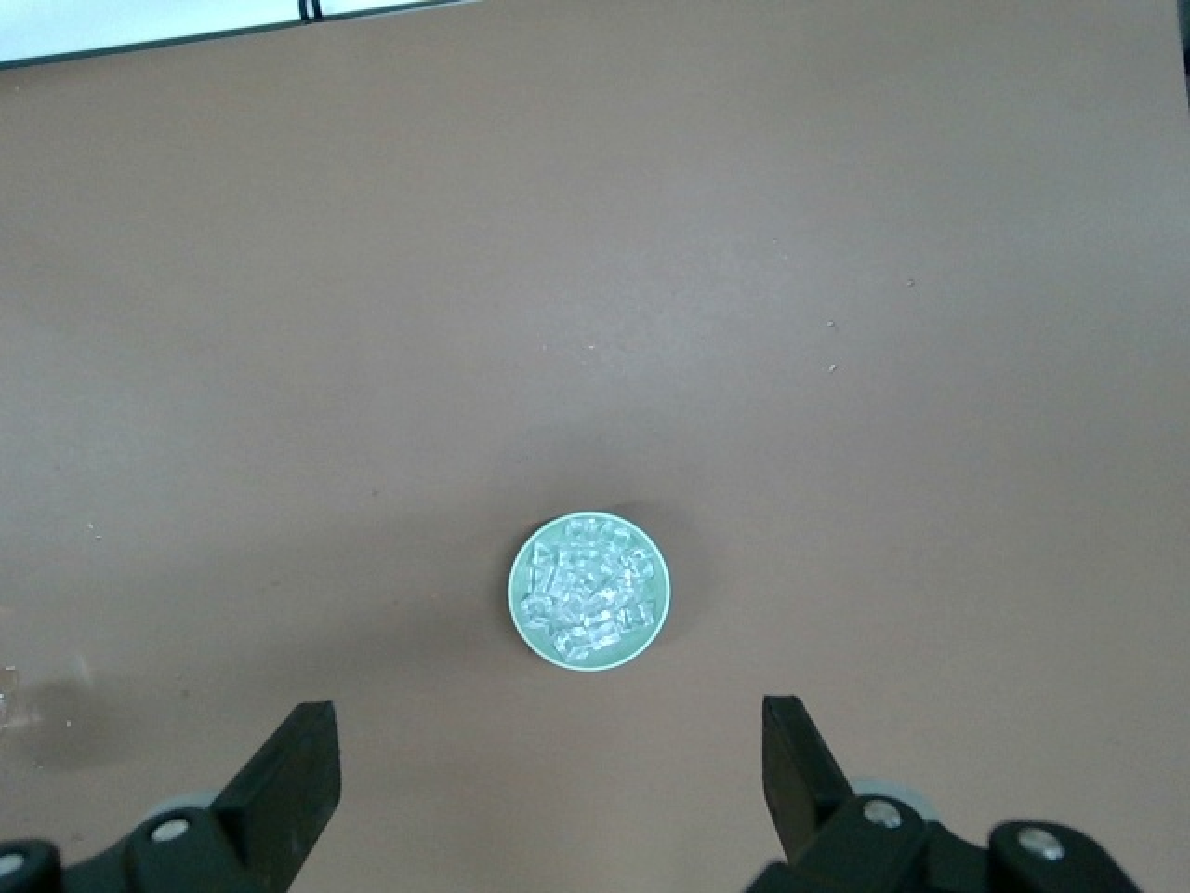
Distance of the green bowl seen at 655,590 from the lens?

The depth is 23.8 inches.

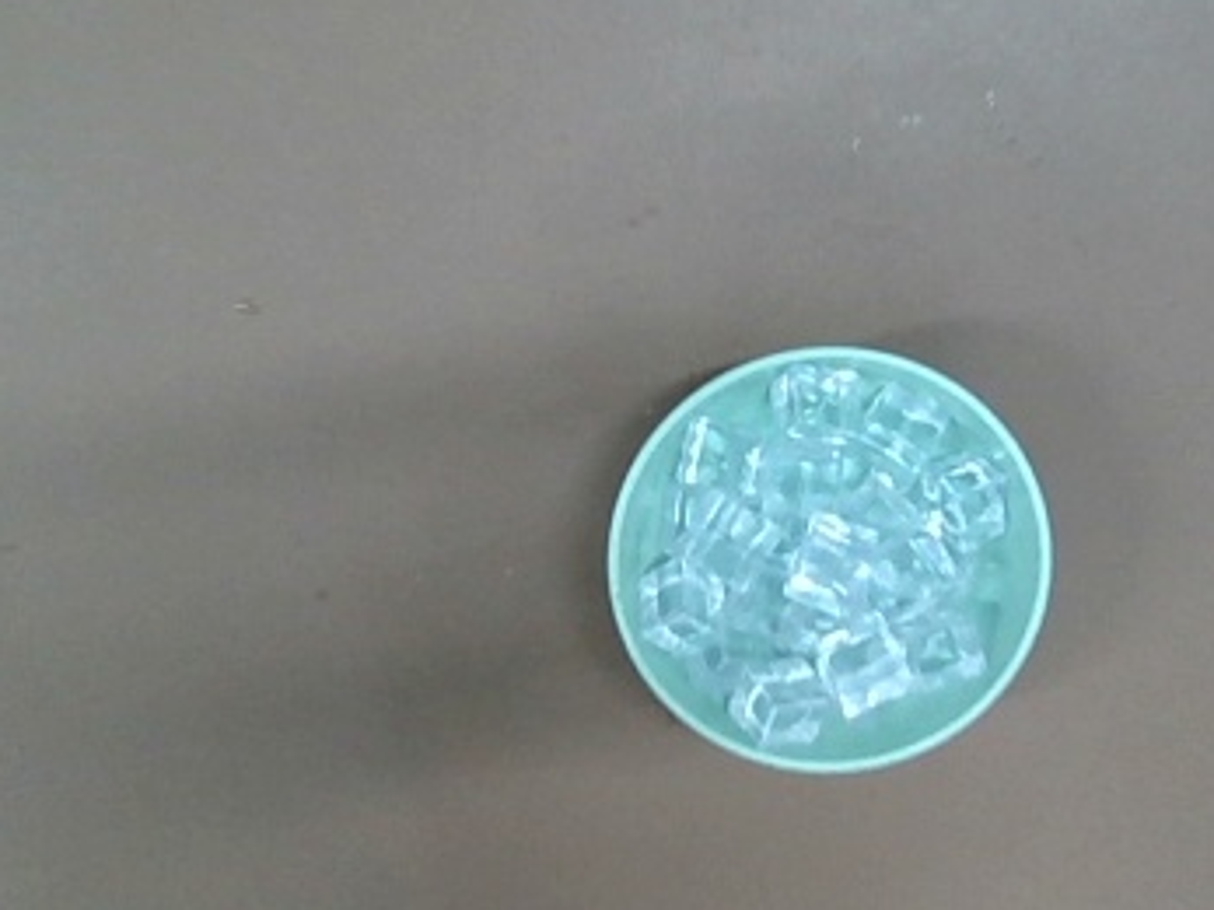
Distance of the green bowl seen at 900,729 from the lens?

The depth is 16.8 inches.

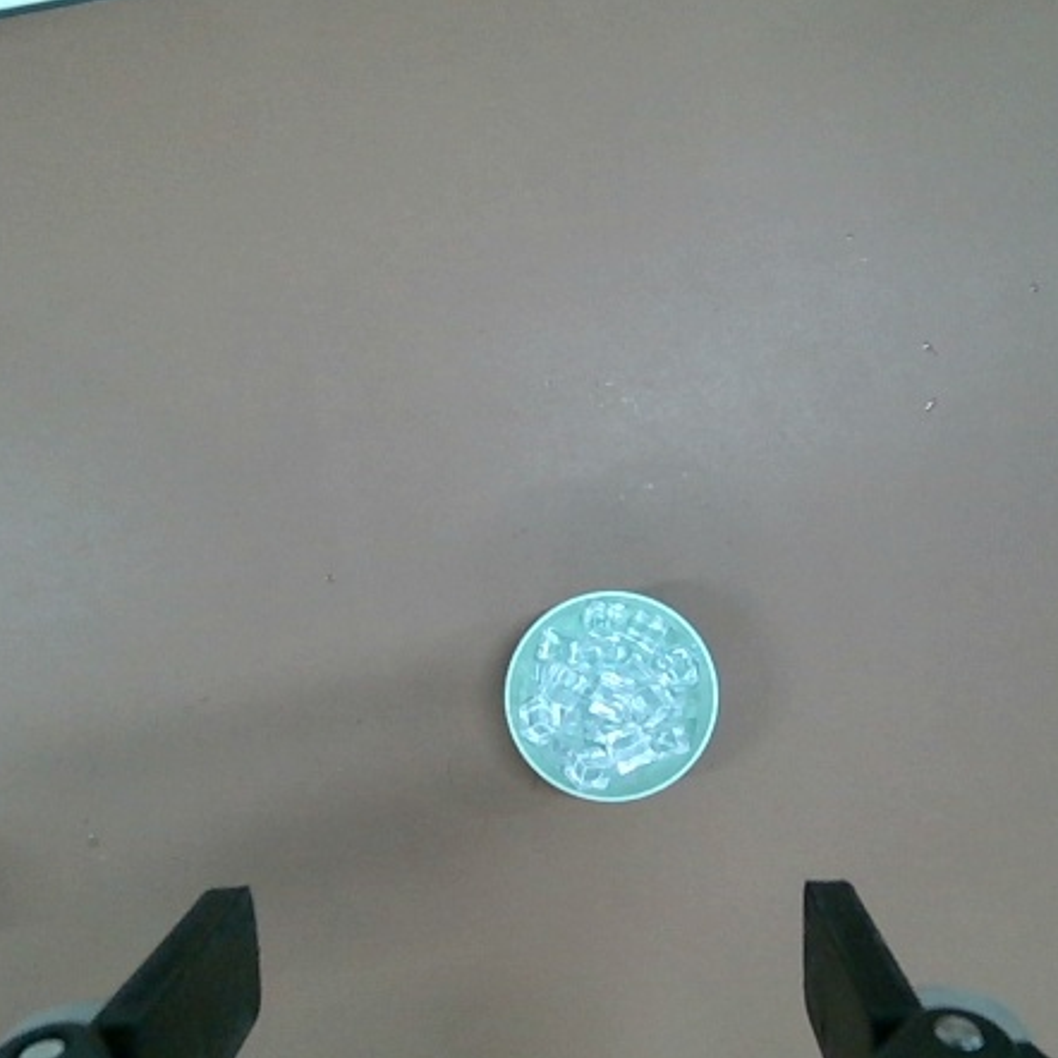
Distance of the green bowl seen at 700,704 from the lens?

The depth is 23.1 inches.

